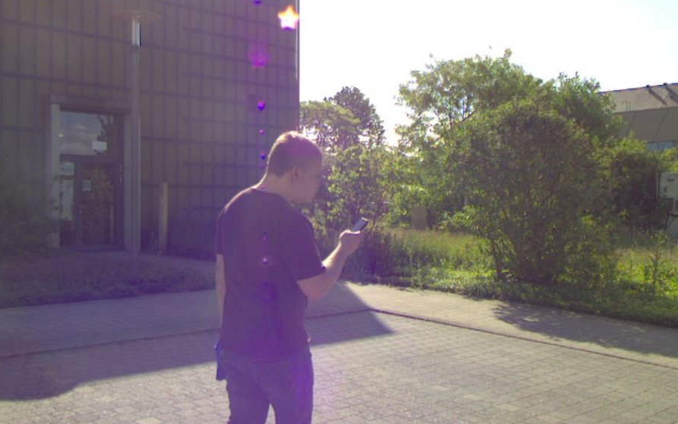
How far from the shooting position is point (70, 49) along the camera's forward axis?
689 inches

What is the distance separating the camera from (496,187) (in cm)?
1222

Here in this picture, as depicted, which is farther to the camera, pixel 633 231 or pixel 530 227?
pixel 633 231

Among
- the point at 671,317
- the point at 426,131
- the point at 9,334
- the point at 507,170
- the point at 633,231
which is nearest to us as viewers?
the point at 9,334

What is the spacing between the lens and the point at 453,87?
2887 centimetres

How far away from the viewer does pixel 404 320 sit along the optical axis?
9.29m

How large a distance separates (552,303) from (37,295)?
23.4ft

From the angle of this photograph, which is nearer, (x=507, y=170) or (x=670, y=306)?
(x=670, y=306)

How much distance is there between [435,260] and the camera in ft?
48.8

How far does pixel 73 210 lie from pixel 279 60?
7.91 meters

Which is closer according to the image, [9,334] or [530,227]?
[9,334]

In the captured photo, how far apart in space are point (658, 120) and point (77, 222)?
62292 mm

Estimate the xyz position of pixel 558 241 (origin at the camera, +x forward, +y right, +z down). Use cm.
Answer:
(1208, 338, 44)

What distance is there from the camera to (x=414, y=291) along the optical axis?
11614mm

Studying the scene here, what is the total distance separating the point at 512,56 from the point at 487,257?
14203 millimetres

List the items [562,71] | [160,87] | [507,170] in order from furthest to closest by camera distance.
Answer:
[562,71]
[160,87]
[507,170]

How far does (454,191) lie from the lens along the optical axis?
1198cm

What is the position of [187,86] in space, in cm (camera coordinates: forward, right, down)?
(1997, -413, -329)

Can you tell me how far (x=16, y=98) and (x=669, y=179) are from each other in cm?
1947

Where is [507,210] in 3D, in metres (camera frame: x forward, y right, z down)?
(12.90, 2.78, -0.03)

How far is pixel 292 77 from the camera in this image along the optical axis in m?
22.8

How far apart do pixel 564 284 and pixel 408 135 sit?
1776 centimetres

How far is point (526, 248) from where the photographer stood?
12832mm
